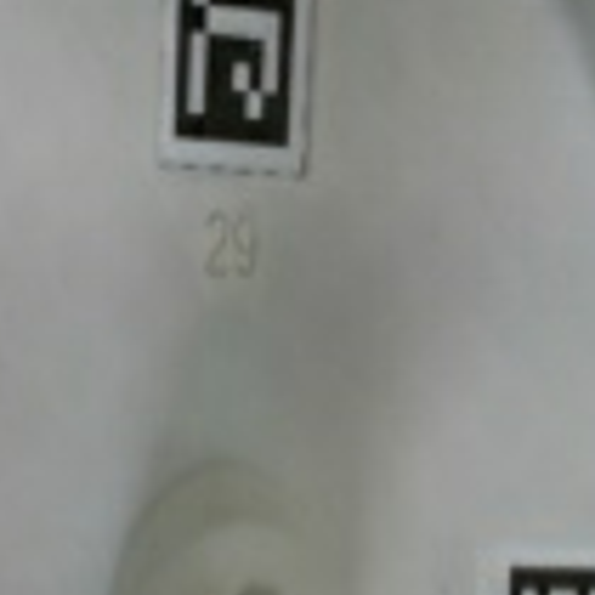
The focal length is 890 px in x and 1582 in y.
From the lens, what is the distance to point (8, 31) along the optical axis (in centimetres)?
14.6

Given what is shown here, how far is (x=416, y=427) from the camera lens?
0.163 meters

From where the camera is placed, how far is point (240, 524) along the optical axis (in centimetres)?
15.7

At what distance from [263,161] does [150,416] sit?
0.032 meters

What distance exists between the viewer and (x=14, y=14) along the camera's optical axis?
0.478 feet

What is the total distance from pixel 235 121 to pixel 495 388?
2.13 inches

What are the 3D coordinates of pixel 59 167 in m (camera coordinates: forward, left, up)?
(0.148, 0.040, 0.012)

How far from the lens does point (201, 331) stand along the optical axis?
0.507 ft

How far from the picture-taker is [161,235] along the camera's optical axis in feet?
0.500

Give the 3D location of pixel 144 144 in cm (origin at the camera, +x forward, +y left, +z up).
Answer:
(15.1, 2.6, 1.5)

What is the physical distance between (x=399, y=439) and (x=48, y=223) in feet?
0.214

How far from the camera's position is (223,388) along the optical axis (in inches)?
6.14

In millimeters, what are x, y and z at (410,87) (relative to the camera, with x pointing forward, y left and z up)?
(159, -19, 20)

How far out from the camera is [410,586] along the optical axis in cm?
16.4

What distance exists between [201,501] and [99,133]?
40mm

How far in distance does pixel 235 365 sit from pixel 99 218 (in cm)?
2.8

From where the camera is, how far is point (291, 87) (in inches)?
6.11
